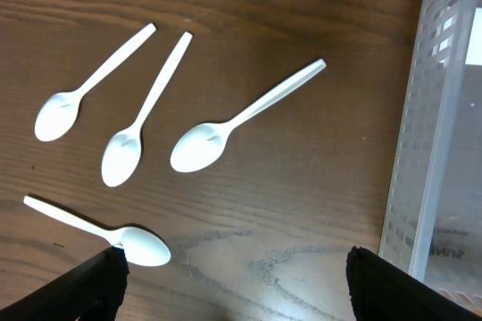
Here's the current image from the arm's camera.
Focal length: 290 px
> Is the gripper more to the left than the spoon at (200, 146) is? Reply YES or NO.
NO.
> Looking at the image, does the pale plastic utensil at (146, 251) sit to the right of the end effector? Reply YES or NO.
NO.
> Does the TCP fall short of the white handle at (140, 37) after 160 mm along its heading? Reply YES or NO.
YES.
> By how much, and which way, is the white handle at (140, 37) off to the side of the gripper? In millimeters, please.
left 89
> In its own camera frame, must the tool tip rise or drop to point straight at the white handle at (140, 37)?
up
